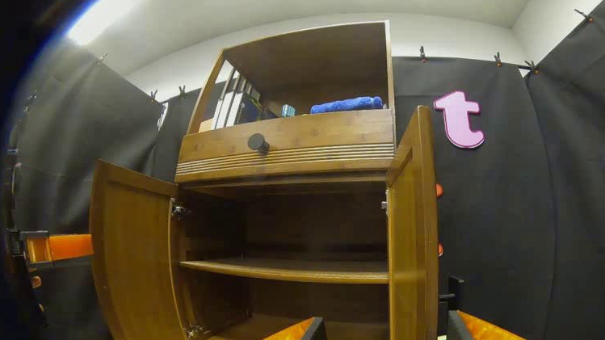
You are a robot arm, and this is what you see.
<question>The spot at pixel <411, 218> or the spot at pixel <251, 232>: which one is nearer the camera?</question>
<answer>spot at pixel <411, 218></answer>
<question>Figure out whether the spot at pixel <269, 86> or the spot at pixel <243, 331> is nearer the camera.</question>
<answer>spot at pixel <243, 331></answer>
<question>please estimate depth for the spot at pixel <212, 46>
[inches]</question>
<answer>79.6</answer>
